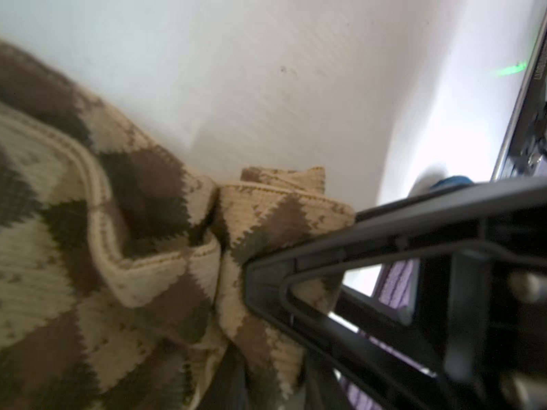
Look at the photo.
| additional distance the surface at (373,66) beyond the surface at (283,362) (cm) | 4.8 |
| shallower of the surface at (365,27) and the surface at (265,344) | surface at (265,344) |
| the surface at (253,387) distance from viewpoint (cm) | 7.1 |
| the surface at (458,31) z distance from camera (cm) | 15.3 |
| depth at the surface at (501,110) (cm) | 21.2 |
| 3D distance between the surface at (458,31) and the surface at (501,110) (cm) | 11.1 |
